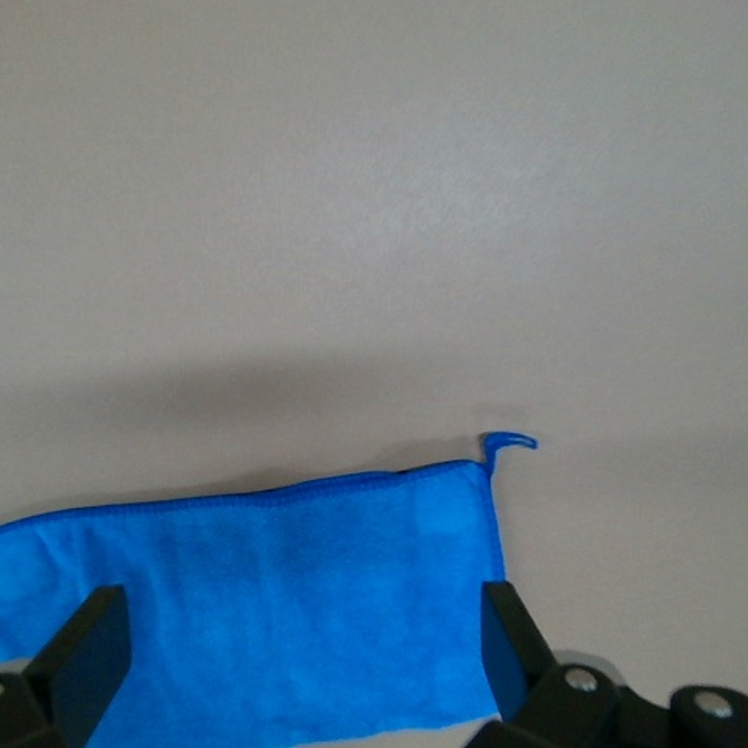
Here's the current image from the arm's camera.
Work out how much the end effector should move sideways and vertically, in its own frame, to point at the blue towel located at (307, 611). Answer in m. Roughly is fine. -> Left 0.01 metres / down 0.08 metres
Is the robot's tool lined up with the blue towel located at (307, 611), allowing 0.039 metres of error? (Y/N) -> N
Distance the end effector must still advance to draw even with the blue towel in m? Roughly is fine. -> Around 0.15 metres
